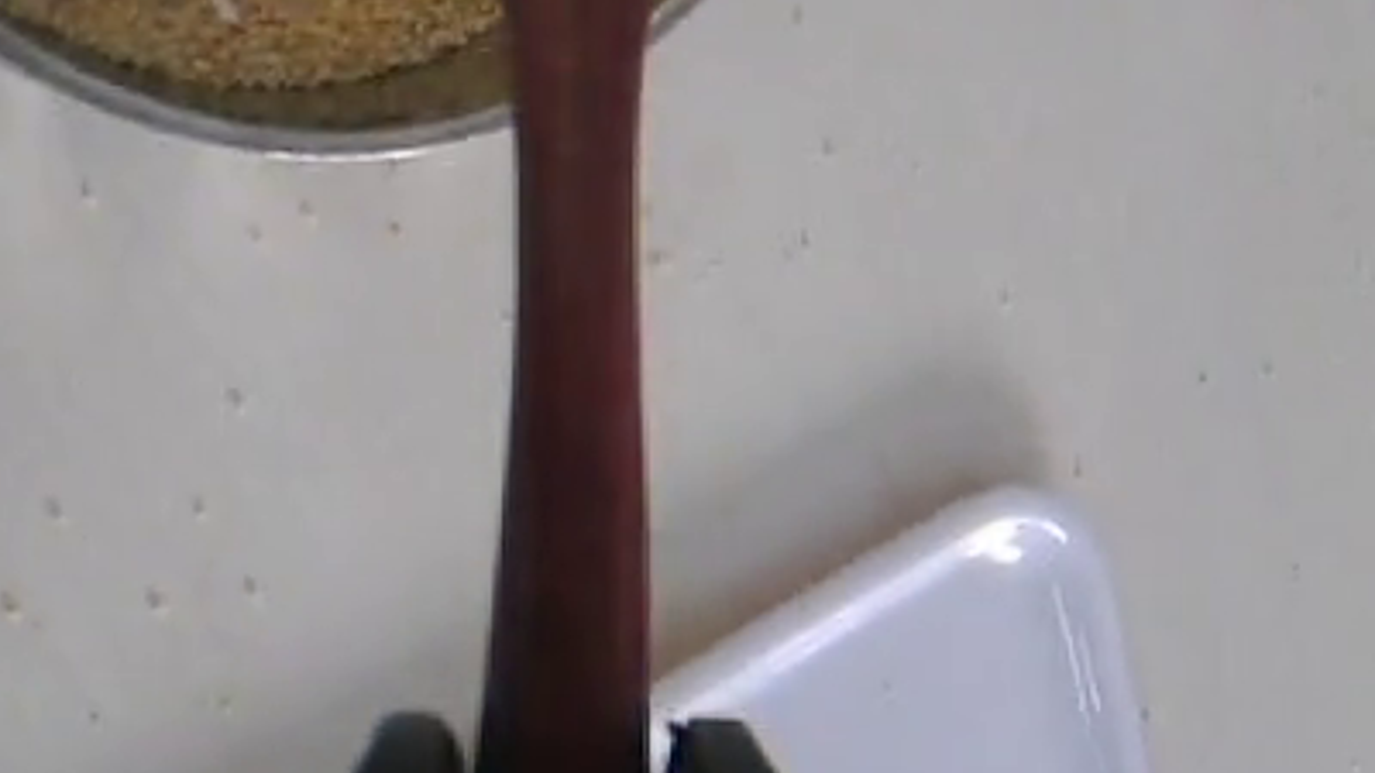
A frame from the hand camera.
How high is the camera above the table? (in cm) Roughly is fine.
24 cm
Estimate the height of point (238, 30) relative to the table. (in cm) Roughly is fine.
5 cm
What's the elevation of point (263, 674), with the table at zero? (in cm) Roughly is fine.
0 cm
